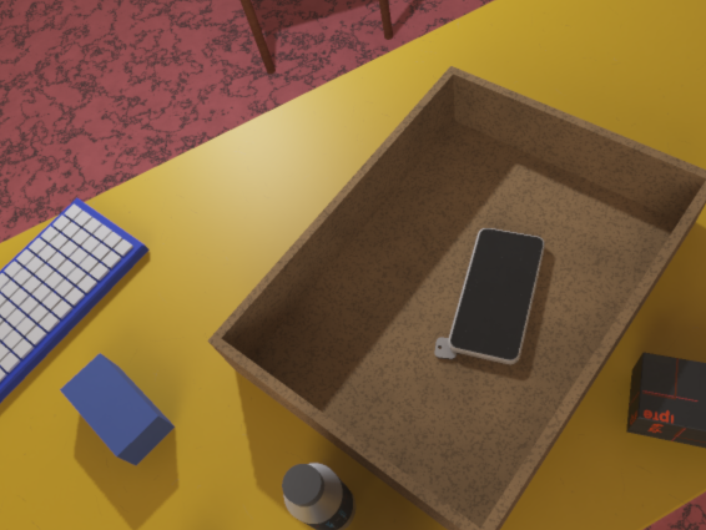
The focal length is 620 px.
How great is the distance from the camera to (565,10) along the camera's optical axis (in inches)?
32.33

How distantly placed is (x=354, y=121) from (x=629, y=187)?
33.3 cm

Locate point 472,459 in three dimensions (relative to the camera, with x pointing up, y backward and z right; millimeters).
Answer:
(-176, -548, 108)

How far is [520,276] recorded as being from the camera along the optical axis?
620 mm

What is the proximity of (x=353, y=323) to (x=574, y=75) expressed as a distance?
1.362 ft

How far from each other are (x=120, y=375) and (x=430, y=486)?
32.1 centimetres

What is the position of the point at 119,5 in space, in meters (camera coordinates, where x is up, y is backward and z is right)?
(0.915, -2.285, -0.826)

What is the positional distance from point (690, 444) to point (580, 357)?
0.386ft

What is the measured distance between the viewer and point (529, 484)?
531mm

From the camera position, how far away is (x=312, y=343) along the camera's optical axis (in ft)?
2.08

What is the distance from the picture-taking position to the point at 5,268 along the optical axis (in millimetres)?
742

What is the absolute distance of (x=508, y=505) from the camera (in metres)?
0.46

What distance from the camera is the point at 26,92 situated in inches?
83.73

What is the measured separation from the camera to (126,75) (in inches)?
82.13
